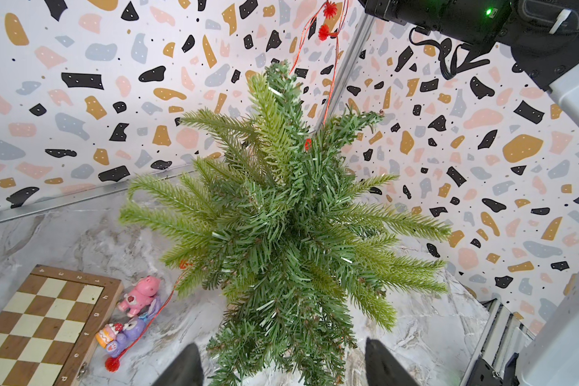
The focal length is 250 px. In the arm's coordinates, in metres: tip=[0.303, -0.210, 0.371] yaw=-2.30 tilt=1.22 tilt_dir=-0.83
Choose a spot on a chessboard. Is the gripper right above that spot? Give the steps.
Chessboard: pixel (31, 339)
Where the gripper would land: below the image
Error right in the image: about -0.251 m
Error up in the image: about 0.078 m
Image right, in the arm's axes = (cos(yaw), sin(yaw)) = (cos(-2.30), sin(-2.30)) = (-0.666, -0.746)
Image up, in the arm's axes = (-sin(yaw), cos(yaw)) = (0.746, -0.666)
Move = error right * image right + error up * image up = -0.251 * (-0.666, -0.746) + 0.078 * (0.746, -0.666) = (0.225, 0.135) m
Goal = tip + move = (0.303, -0.210) + (0.225, 0.135) = (0.528, -0.075) m
Distance to move = sqrt(0.225^2 + 0.135^2) = 0.262 m
Lined up (within 0.02 m)? 0.262 >= 0.02, so no
